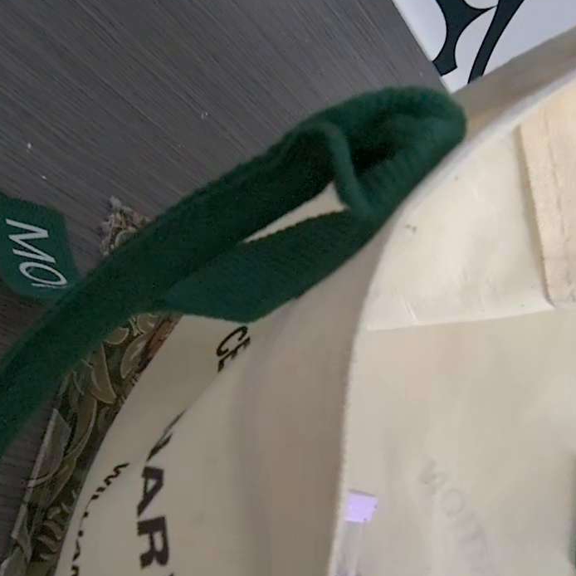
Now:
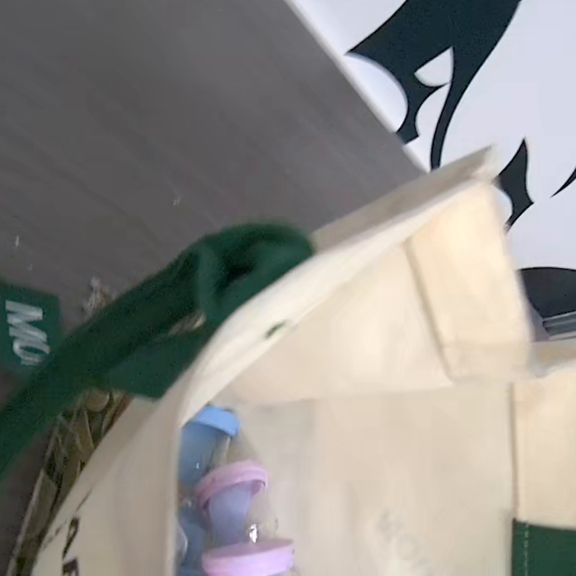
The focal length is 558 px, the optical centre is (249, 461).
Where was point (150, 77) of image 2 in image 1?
out of view
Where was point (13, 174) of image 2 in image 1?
[25, 65]
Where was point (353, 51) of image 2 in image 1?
out of view
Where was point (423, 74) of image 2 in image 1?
out of view
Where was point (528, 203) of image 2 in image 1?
hidden
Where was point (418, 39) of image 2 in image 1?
out of view
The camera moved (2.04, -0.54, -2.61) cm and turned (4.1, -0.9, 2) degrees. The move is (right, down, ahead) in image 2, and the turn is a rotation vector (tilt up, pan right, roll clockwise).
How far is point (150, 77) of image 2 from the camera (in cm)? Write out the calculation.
Match in image 1: out of view, so can't triangulate
Estimated depth ≈ 36.3 cm
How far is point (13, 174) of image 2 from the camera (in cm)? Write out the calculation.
Match in image 1: (25, 65)
Lens distortion: small, but non-square pixels can throw off triangulation
Estimated depth ≈ 29.5 cm
